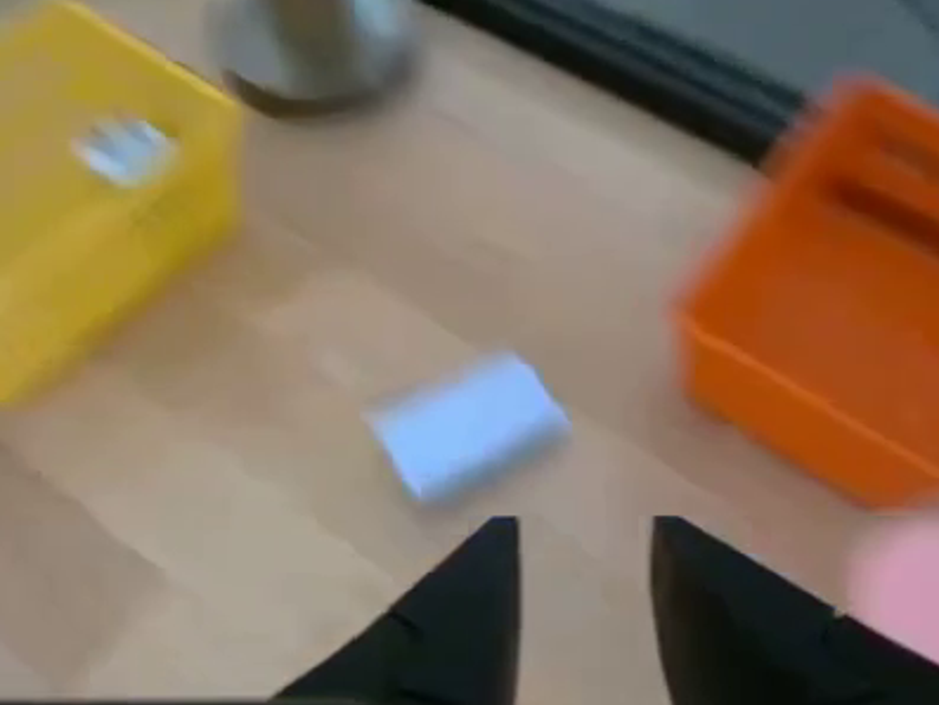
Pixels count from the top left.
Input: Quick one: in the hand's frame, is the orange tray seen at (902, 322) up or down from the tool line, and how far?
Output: Down 0.8 inches
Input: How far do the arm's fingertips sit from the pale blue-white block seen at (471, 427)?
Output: 6.9 inches
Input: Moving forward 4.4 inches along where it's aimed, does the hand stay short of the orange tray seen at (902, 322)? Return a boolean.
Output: True
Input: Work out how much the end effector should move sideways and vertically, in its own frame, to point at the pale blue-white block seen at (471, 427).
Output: Left 1.0 inches, down 1.9 inches
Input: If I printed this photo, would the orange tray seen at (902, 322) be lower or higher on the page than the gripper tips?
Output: Higher
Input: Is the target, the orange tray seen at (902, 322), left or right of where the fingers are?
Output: Right
